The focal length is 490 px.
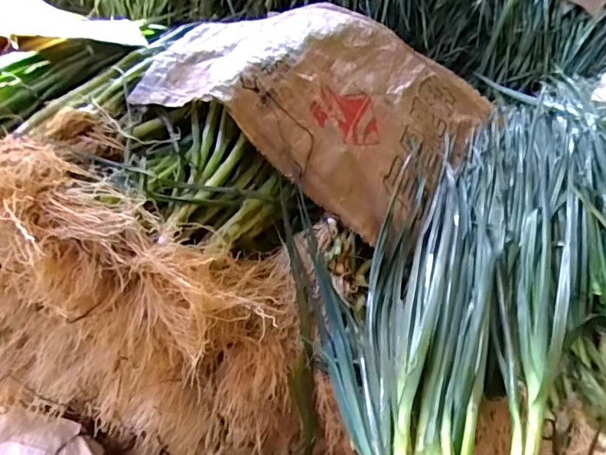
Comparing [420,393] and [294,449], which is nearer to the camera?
[420,393]

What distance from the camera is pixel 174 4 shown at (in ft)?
3.968

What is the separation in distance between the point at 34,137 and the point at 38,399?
31.2 cm

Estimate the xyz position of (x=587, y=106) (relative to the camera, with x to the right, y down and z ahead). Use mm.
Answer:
(483, -204, 804)

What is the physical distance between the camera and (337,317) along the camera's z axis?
55.7 centimetres

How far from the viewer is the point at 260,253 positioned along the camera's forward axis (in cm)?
57.1

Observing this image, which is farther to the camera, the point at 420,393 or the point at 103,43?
the point at 103,43

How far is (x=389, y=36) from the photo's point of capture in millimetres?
906

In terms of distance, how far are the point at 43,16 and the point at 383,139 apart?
693 mm

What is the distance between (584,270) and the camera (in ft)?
1.920

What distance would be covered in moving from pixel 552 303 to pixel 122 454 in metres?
0.598

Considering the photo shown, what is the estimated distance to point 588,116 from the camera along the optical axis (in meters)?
0.737

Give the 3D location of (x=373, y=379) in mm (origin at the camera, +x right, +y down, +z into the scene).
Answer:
(66, 140, 453)

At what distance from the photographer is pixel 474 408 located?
411 millimetres

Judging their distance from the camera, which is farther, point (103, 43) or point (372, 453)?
point (103, 43)

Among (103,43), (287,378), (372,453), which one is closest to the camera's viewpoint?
(372,453)

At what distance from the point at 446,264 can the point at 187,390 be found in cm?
32.3

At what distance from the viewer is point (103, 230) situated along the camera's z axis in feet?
1.543

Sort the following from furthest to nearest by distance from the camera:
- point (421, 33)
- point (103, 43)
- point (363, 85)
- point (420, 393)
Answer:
point (421, 33)
point (103, 43)
point (363, 85)
point (420, 393)

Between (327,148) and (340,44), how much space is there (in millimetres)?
250

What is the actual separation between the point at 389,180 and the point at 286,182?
0.167m

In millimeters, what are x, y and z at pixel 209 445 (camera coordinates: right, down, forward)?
(-111, 261, 600)

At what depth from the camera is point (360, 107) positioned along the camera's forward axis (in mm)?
720
